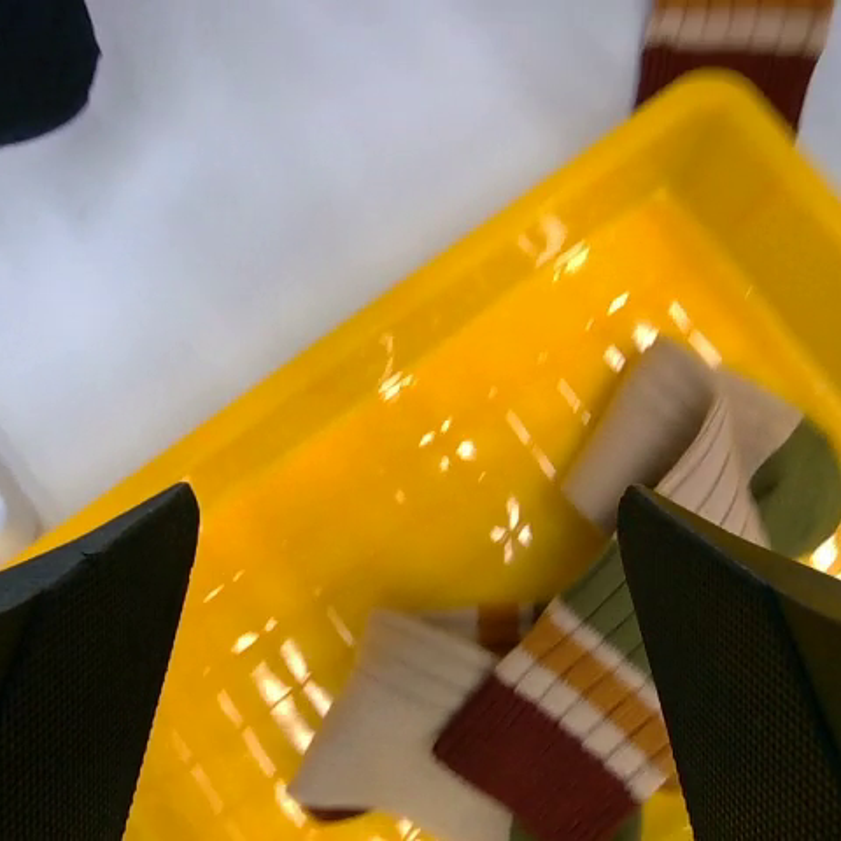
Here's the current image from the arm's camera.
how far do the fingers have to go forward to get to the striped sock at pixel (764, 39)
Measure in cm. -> Around 22.3 centimeters forward.
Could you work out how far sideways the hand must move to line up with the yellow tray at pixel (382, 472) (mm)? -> That's 13 millimeters to the left.
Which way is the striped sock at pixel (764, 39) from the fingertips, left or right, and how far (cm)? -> Just about 14.9 centimeters to the right.
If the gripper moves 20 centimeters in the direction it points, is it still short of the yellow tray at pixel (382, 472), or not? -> no
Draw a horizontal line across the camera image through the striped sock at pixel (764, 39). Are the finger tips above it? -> No.
